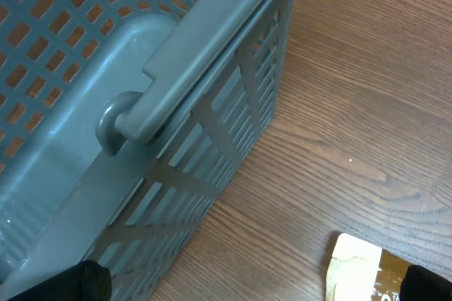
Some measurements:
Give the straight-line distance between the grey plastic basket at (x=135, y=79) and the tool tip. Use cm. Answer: 35.8
